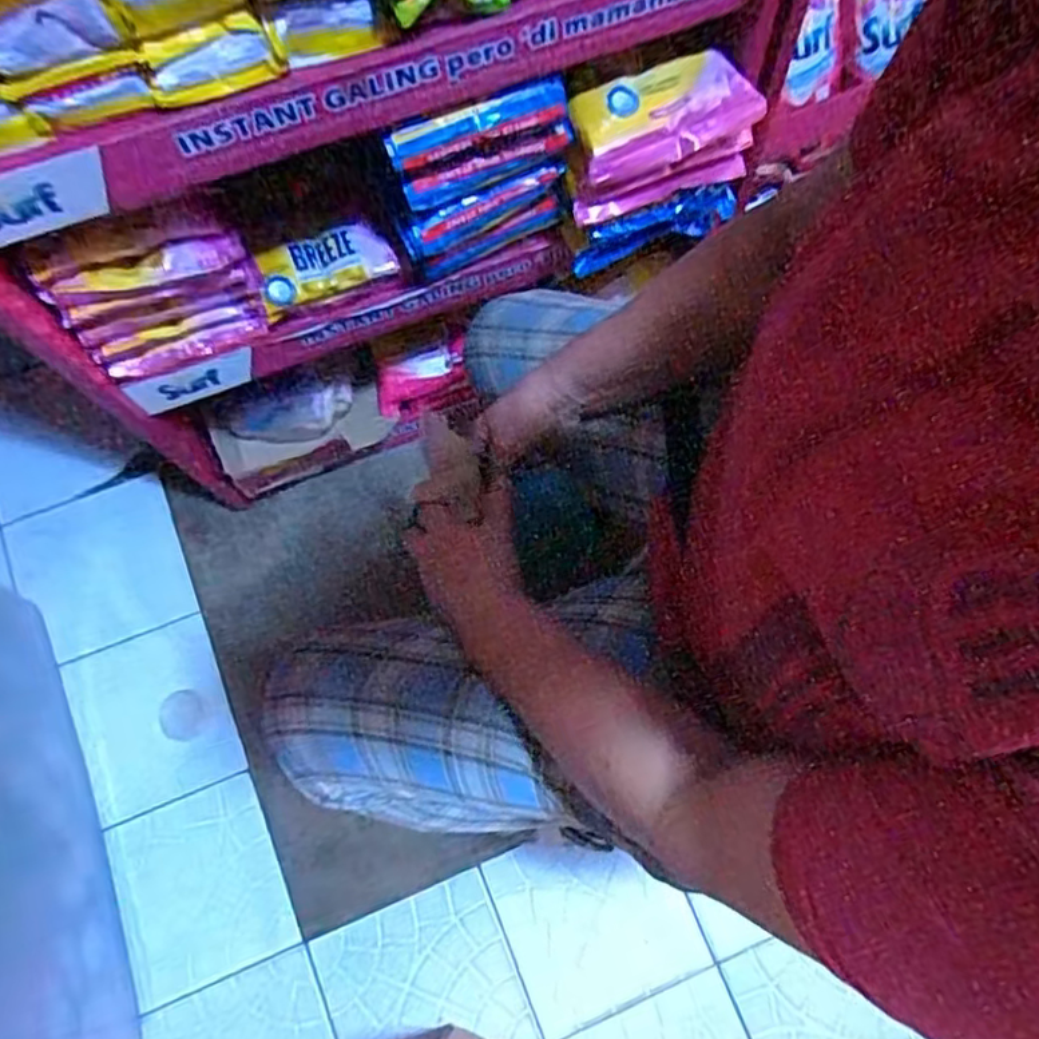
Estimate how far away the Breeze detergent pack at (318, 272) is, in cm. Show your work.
Edge pixels: (260, 289), (393, 248)
Physical size ≈ 12.5 cm
Size in pixels = sqrt((393 - 260)^2 + (289 - 248)^2) = 139 px
Focal length ≈ 750 px
Distance = focal length * physical size / size in pixels = 750 * 12.5 / 139 = 67.4 cm
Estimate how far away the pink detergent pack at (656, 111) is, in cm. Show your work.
Edge pixels: (583, 172), (765, 103)
Physical size ≈ 15.8 cm
Size in pixels = sqrt((765 - 583)^2 + (172 - 103)^2) = 195 px
Distance = focal length * physical size / size in pixels = 750 * 15.8 / 195 = 60.8 cm
